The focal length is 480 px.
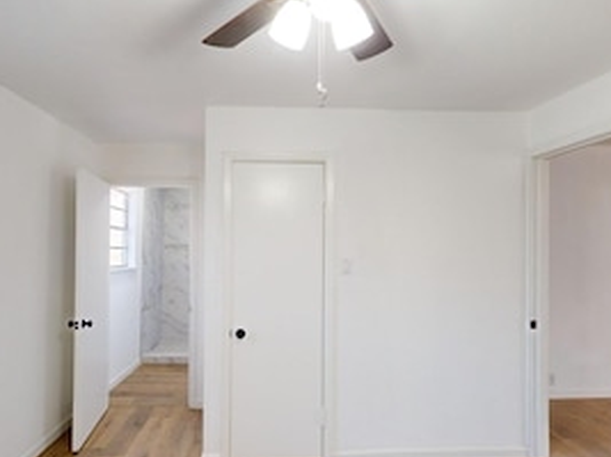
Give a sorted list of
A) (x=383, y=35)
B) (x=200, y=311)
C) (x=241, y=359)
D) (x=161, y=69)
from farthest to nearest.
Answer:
(x=200, y=311) > (x=241, y=359) > (x=161, y=69) > (x=383, y=35)

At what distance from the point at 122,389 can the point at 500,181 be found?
150 inches

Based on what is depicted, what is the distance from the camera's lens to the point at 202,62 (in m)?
2.29

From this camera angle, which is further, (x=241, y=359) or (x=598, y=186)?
(x=598, y=186)

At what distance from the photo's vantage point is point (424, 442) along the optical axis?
312cm

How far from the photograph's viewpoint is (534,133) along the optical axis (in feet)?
10.6

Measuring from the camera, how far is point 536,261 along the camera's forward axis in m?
3.21

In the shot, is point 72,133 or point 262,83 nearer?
point 262,83

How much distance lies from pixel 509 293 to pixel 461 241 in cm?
47

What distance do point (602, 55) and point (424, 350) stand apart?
1.89 m

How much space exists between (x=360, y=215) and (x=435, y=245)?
0.54 meters

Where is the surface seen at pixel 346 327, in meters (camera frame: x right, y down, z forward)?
(0.25, 0.66, 3.11)

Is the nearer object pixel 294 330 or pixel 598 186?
pixel 294 330

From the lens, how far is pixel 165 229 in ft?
19.9

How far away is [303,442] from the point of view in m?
3.04

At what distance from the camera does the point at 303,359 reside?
3.08m

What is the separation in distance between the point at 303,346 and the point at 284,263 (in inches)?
21.6

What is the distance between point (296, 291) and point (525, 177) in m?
1.68

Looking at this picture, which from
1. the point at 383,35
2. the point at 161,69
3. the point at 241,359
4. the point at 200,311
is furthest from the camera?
the point at 200,311

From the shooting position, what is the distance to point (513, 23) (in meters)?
1.98

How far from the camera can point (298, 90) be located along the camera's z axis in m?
2.77

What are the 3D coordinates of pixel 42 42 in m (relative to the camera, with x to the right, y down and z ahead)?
(-1.15, -0.80, 2.03)

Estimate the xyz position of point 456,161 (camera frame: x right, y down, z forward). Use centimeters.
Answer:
(97, -43, 326)
